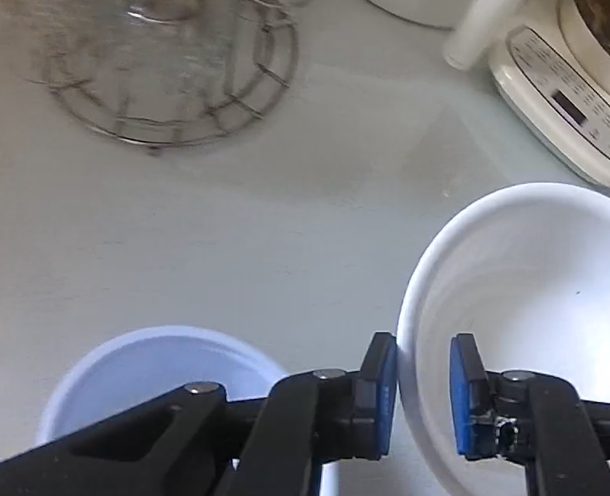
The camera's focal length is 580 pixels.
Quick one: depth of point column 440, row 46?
41.8 cm.
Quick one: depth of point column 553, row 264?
18.8 cm.
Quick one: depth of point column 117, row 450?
8.4 cm.
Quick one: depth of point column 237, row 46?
36.3 cm.
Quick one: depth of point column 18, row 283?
27.6 cm.
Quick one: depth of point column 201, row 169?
32.8 cm.
